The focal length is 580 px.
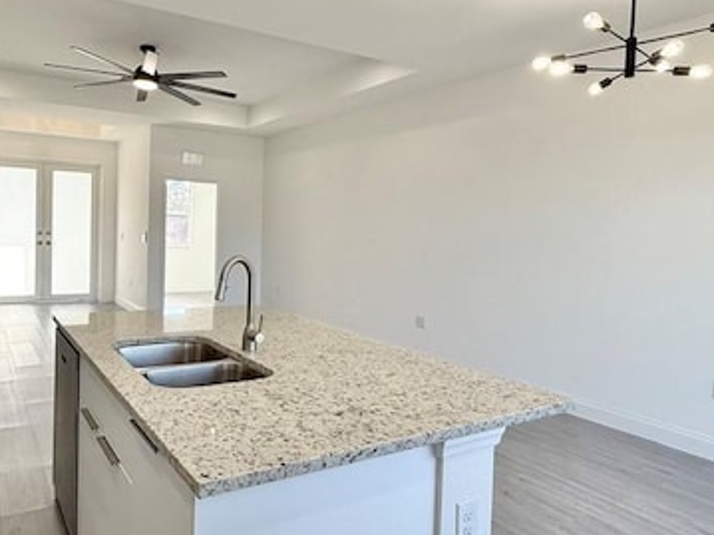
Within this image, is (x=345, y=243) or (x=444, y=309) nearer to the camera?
(x=444, y=309)

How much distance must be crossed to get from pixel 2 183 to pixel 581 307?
27.1ft

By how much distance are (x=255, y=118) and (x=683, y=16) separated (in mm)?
4995

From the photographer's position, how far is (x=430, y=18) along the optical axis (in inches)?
155

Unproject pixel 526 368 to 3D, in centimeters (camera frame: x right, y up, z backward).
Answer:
(133, -82, -484)

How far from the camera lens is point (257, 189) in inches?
332

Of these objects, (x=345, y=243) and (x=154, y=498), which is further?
(x=345, y=243)

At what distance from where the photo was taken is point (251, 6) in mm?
3677

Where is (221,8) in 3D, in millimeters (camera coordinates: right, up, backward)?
(-880, 1647, -3683)

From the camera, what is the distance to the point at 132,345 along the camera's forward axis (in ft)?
7.01

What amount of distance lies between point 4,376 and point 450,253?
4054 mm

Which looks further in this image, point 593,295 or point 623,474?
point 593,295

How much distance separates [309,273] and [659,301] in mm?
4306

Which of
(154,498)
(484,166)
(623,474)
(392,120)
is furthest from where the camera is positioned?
(392,120)

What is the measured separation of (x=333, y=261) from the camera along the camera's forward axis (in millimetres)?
7034

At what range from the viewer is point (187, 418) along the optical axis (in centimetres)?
129

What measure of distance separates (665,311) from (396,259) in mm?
2664

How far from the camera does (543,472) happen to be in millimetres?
3385

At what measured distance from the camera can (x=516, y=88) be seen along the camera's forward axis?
195 inches

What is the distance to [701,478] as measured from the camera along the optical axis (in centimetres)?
346

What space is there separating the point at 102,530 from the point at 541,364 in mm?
3719

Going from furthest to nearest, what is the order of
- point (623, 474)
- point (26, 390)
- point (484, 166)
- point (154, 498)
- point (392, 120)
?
point (392, 120) > point (484, 166) > point (26, 390) > point (623, 474) > point (154, 498)

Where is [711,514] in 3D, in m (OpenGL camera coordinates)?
(1.70, -1.21, -3.01)
